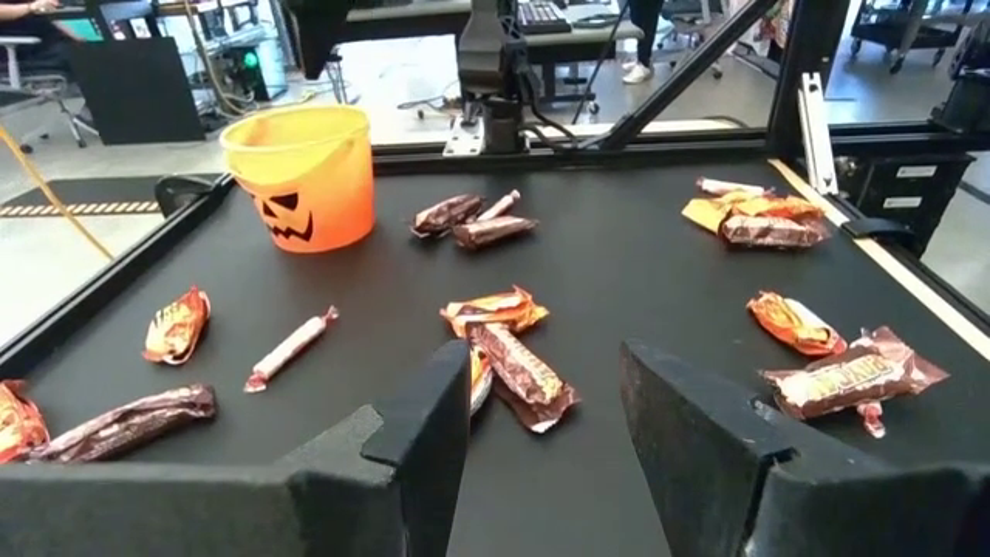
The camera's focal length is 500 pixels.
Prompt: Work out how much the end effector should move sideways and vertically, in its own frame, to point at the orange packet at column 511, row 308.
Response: left: 0.2 centimeters, down: 9.5 centimeters

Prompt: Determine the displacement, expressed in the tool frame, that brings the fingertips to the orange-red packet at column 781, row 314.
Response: right: 19.8 centimeters, down: 9.2 centimeters, forward: 24.2 centimeters

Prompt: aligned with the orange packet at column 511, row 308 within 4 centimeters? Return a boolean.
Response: false

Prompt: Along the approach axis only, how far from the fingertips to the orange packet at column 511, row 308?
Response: roughly 25.9 centimeters

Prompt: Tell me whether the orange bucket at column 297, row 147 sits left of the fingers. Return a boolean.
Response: true

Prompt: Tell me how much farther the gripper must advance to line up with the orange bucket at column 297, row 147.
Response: roughly 35.9 centimeters

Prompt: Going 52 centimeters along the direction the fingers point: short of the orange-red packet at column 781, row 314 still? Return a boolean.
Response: false

